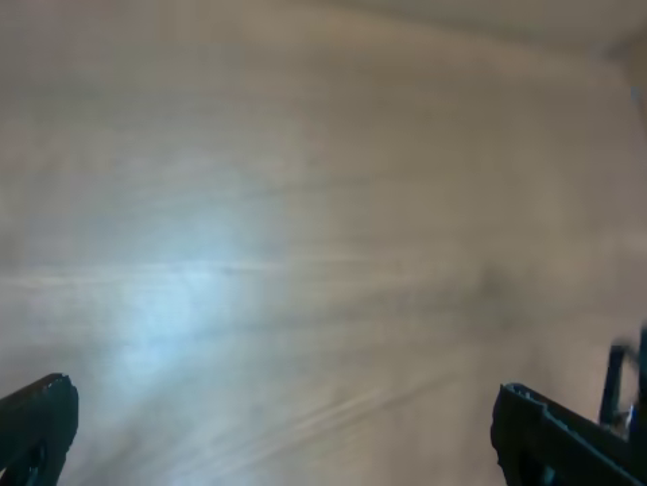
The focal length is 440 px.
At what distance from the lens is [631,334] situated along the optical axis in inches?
29.94

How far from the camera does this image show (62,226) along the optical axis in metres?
0.406

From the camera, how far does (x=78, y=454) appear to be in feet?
1.200

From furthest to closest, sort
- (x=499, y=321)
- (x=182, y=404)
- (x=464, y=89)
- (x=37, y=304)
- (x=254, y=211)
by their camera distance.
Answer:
(x=464, y=89) > (x=499, y=321) > (x=254, y=211) > (x=182, y=404) > (x=37, y=304)

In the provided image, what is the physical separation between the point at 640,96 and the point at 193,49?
942 millimetres

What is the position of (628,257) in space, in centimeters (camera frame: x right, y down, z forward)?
(53.8, 2.5, 81.5)

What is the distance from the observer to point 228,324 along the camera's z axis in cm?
45.7

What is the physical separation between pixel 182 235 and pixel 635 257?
0.798 m

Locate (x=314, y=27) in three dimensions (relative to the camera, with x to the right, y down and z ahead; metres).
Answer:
(-0.013, -0.306, 0.622)

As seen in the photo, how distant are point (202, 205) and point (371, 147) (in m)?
0.255

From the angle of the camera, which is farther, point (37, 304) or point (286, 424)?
point (286, 424)

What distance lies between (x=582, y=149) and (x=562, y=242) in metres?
0.216

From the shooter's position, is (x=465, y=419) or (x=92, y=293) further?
(x=465, y=419)

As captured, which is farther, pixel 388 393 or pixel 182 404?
pixel 388 393

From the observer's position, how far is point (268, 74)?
56.5 cm

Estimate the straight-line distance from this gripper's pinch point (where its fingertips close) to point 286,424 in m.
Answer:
0.397

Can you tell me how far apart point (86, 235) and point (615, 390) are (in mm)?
520

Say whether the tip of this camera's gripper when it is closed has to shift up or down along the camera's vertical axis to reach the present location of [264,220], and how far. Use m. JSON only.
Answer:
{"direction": "up", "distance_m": 0.060}

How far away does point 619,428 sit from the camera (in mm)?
405

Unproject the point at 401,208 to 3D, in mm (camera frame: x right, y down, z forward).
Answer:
(104, -47, 606)

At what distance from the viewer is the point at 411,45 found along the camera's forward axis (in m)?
0.704

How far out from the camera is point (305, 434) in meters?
0.465

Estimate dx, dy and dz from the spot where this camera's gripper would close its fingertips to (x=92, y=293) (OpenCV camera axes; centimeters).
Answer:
(-21.4, 1.5, 30.8)

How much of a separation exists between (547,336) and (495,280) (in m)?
0.120

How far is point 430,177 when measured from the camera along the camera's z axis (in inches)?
25.44

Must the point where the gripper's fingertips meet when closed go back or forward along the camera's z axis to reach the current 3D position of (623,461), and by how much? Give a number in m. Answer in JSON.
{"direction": "back", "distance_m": 0.029}

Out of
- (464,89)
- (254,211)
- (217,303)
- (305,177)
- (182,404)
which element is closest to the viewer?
(182,404)
